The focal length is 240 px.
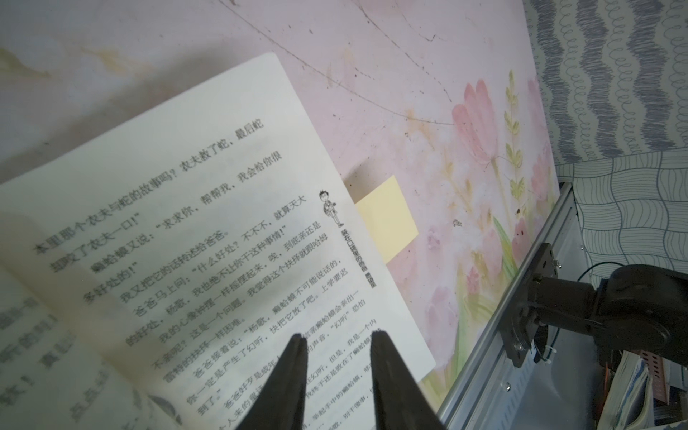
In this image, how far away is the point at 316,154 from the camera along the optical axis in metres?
0.13

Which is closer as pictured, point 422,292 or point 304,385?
point 304,385

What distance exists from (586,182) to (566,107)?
15.1 centimetres

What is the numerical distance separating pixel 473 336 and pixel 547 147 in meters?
0.36

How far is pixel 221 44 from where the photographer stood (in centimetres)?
13.5

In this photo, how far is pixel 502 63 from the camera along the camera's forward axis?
0.34 meters

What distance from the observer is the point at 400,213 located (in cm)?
17.9

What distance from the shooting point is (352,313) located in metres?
0.15

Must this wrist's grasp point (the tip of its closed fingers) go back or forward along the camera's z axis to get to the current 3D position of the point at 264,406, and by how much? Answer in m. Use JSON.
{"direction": "back", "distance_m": 0.034}

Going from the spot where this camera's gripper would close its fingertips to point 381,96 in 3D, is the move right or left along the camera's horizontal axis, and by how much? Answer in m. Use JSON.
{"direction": "right", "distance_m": 0.035}

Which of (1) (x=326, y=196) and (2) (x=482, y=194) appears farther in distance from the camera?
(2) (x=482, y=194)

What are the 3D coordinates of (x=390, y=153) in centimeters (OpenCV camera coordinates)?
(4.4, -4.6, 21.0)

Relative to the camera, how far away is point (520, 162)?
364 mm

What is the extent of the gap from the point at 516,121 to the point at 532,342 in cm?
30.8

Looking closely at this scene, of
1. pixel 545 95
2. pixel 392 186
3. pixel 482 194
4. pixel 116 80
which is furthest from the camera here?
pixel 545 95

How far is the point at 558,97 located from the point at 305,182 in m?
0.59

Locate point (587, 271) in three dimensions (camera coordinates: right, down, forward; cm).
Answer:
(54.9, 12.7, 53.3)

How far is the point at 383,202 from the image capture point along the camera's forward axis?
0.17 metres

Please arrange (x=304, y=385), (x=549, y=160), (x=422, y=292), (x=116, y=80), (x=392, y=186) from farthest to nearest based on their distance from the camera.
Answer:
(x=549, y=160)
(x=422, y=292)
(x=392, y=186)
(x=116, y=80)
(x=304, y=385)

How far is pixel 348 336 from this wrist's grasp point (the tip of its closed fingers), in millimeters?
65

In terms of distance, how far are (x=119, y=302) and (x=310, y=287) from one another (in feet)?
0.28

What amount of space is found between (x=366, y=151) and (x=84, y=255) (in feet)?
0.55

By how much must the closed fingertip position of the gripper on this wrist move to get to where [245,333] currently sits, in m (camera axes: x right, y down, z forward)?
(-0.050, 0.010, 0.031)

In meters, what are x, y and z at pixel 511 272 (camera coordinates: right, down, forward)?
(0.239, 0.082, 0.336)

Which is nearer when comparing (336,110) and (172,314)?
(172,314)

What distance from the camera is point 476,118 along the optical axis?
0.971ft

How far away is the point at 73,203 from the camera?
0.312ft
